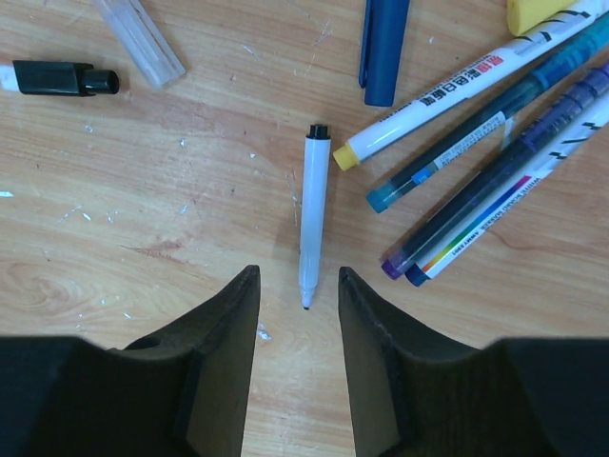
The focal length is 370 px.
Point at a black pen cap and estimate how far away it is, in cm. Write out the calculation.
Pixel: (39, 78)
Endpoints: (65, 95), (67, 62)
Apparent size = sqrt((67 - 65)^2 + (95 - 62)^2) = 33 px
Physical size: about 1.2 cm
Distance from the camera = focal length * physical size / apparent size = 370 * 1.2 / 33 = 13.5 cm
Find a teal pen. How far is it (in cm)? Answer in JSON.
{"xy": [584, 45], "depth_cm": 13.0}
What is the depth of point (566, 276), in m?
0.17
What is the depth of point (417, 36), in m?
0.14
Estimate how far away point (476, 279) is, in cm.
17.3
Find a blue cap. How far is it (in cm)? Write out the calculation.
Pixel: (385, 14)
Endpoints: (361, 49), (400, 54)
Apparent size = sqrt((400 - 361)^2 + (54 - 49)^2) = 39 px
Physical size: about 1.4 cm
Distance from the camera = focal length * physical size / apparent size = 370 * 1.4 / 39 = 13.3 cm
